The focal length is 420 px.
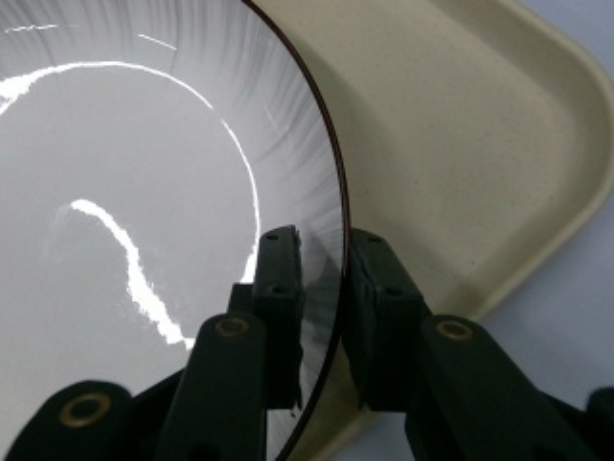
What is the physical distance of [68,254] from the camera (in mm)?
138

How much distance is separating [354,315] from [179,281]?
0.068 metres

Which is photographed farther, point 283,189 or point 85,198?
point 85,198

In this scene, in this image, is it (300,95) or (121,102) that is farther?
(121,102)

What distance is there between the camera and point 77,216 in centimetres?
13.3

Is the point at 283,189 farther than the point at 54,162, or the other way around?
the point at 54,162

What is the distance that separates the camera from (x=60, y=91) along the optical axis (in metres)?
0.142

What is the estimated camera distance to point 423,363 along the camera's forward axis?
0.067 m

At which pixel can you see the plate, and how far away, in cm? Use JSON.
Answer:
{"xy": [64, 239], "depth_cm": 13.4}

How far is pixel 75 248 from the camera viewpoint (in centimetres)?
13.7

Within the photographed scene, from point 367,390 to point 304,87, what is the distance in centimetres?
6.9

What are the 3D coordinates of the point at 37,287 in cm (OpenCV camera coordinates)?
(-9.5, 2.0, 13.9)

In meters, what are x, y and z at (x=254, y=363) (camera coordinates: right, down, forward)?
(-0.008, 0.019, 0.060)

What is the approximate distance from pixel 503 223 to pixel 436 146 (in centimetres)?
3.0

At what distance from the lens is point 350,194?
0.131 meters

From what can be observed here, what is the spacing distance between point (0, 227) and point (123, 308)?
0.180ft

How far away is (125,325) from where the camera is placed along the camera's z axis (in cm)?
13.3

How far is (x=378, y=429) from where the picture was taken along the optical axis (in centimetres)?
12.0
